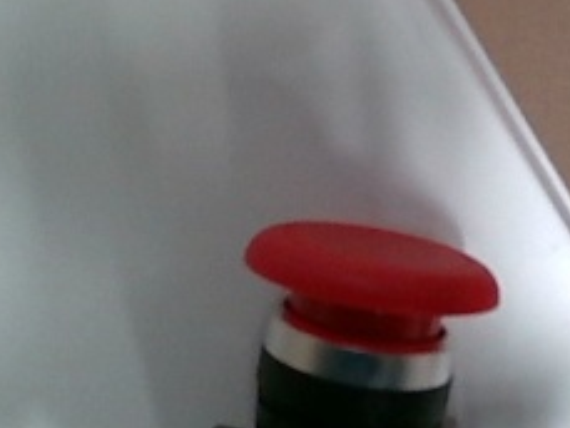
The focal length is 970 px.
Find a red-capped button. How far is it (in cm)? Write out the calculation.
Position in the image: (369, 289)
Endpoints: (247, 263), (483, 310)
Size in pixels = √((483 − 247)² + (310 − 263)²) = 241 px
Real size ≈ 3.6 cm
Distance = focal length × real size / size in pixels = 970 × 3.6 / 241 = 14.5 cm
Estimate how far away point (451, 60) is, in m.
0.168
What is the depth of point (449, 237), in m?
0.168
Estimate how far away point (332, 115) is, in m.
0.167
